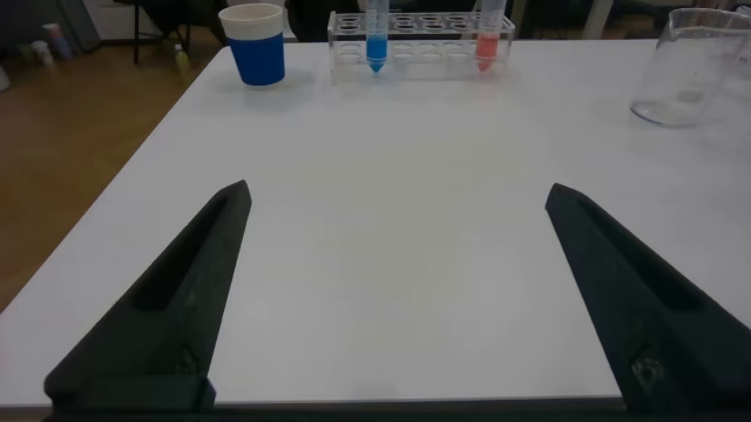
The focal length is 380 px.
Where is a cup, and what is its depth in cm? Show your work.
Location: (251, 21)
Opposite edges: (230, 45), (282, 44)
Apparent size = √((282 - 230)² + (45 - 44)²) = 52 px
Physical size ≈ 6.4 cm
Distance = focal length × physical size / apparent size = 380 × 6.4 / 52 = 46.8 cm
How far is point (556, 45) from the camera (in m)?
0.627
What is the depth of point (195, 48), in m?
2.631
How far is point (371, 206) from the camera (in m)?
0.329
